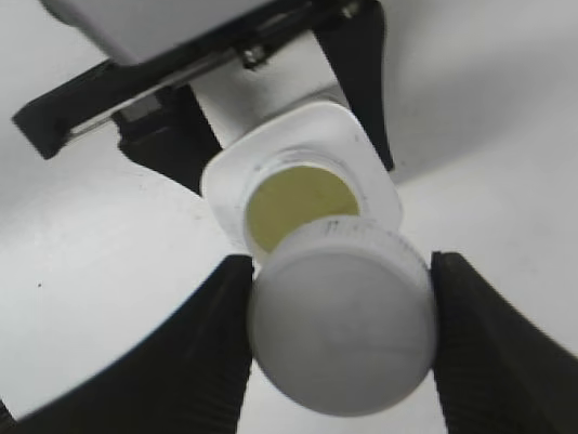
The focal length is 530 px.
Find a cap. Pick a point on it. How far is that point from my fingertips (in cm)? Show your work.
Where the fingertips would meet: pixel (344, 294), depth ≈ 12.1 cm
Cap: pixel (343, 330), depth ≈ 10.2 cm
Forward = object depth - fingertip depth = 10.2 - 12.1 = -1.9 cm
Right of the fingertips ≈ 0.0 cm
Down from the fingertips ≈ 0.3 cm
Total distance = sqrt(forward^2 + right^2 + down^2) = sqrt((-1.9)^2 + 0.0^2 + 0.3^2) = 1.9 cm
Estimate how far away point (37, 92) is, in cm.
26.5
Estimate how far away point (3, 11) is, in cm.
25.8
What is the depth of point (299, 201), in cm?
14.5
